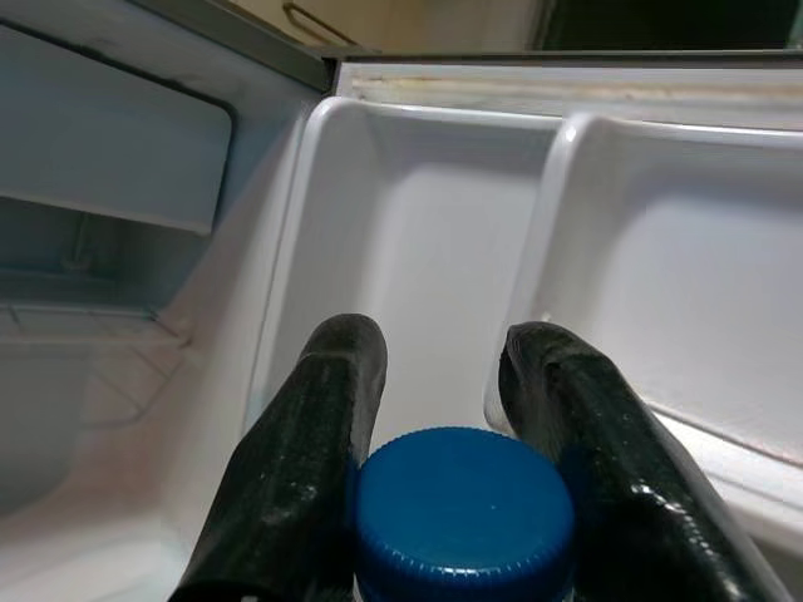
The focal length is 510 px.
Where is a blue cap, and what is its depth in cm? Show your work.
Position in the image: (467, 513)
Opposite edges: (356, 514), (572, 514)
Size in pixels = 572 - 356 = 216 px
Actual size ~ 2.6 cm
Depth = focal length * actual size / size in pixels = 510 * 2.6 / 216 = 6.1 cm
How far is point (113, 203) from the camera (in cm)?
37.7
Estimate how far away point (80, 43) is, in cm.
33.4
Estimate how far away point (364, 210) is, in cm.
30.1
